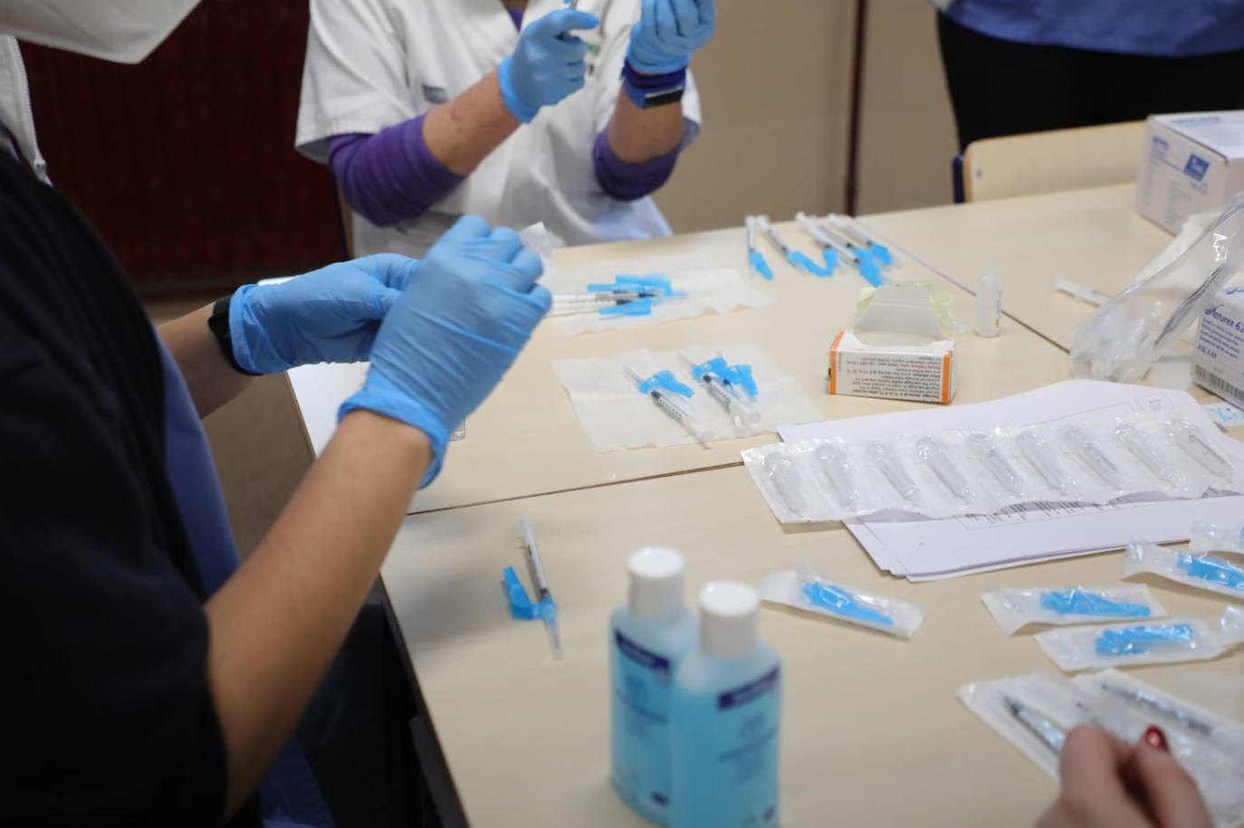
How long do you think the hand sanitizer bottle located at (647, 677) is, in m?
It measures roughly 0.156 m.

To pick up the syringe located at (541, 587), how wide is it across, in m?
About 0.010 m across.

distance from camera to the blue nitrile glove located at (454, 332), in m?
It's roughly 1.252 m from the lens.

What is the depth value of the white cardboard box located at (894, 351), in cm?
About 156.4 cm from the camera.

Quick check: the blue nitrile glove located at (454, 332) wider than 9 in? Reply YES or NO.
NO

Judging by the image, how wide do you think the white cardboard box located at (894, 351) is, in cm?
Probably around 11.2 cm.

